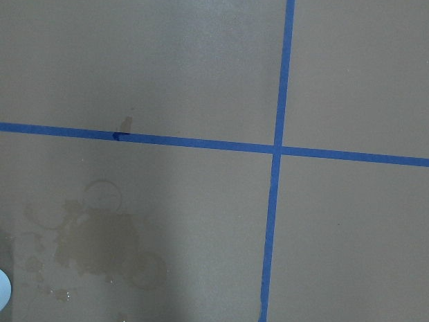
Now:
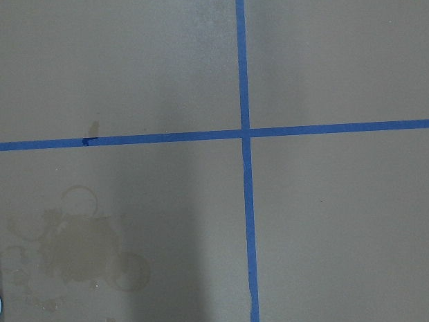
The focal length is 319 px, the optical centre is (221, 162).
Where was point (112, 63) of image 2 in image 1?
[153, 59]
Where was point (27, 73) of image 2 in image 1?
[61, 55]
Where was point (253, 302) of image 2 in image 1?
[262, 310]
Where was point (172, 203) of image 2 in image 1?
[197, 209]
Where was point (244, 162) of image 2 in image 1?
[272, 177]
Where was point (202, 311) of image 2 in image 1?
[212, 315]
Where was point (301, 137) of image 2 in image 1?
[329, 161]
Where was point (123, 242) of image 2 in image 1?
[143, 241]
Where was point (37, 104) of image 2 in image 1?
[69, 90]
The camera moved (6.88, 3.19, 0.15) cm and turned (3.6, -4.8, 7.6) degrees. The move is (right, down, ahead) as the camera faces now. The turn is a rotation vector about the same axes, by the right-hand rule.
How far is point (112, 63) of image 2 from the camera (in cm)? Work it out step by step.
Same point in image 1: (153, 59)
Lens distortion: small
Corrected for the turn = (153, 59) rotated by (-3.6, 4.8, -7.6) degrees = (170, 90)
Shift in x = 170 − 112 = 58 px
Pixels from centre = 170 − 221 = -51 px
Depth = (focal length × move right − pixels from centre × move ahead) ÷ shift = (319 × 6.88 − (-51) × 0.15) ÷ 58 = (2194.72 − (-7.65)) ÷ 58 = 2202.37 ÷ 58 = 38.0 cm
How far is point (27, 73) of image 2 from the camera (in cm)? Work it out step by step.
Same point in image 1: (61, 55)
Lens distortion: small
Corrected for the turn = (61, 55) rotated by (-3.6, 4.8, -7.6) degrees = (85, 99)
Shift in x = 85 − 27 = 58 px
Pixels from centre = 85 − 221 = -136 px
Depth = (focal length × move right − pixels from centre × move ahead) ÷ shift = (319 × 6.88 − (-136) × 0.15) ÷ 58 = (2194.72 − (-20.4)) ÷ 58 = 2215.12 ÷ 58 = 38.2 cm
